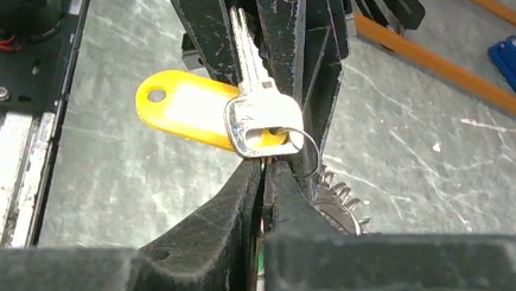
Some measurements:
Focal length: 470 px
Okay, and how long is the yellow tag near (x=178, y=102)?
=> about 0.028 m
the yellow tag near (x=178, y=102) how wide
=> about 0.019 m
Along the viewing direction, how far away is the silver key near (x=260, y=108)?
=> about 0.142 m
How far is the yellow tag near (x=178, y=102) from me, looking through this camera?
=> about 0.142 m
